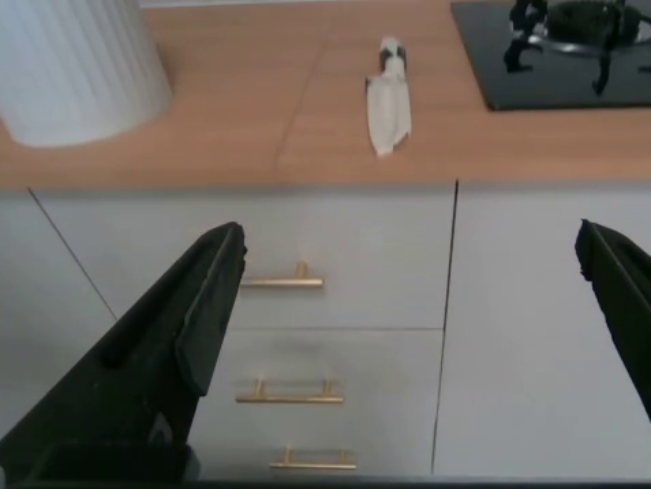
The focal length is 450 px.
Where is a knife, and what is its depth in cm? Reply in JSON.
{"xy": [388, 107], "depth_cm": 41.8}
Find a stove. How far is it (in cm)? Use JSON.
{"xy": [560, 85], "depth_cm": 46.5}
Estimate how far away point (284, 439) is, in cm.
79.4
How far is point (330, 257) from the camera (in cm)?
46.0
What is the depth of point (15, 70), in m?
0.36
